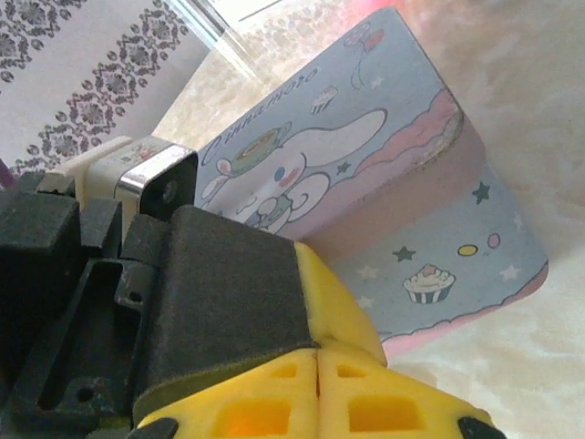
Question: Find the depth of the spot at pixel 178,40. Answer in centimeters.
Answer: 72 centimeters

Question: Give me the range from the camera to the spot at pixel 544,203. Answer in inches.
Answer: 7 inches

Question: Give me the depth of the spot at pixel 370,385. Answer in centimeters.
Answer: 7 centimeters

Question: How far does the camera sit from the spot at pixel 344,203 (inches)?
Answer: 5 inches

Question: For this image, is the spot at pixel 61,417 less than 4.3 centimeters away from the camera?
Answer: Nope

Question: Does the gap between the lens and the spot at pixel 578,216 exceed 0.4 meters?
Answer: Nope

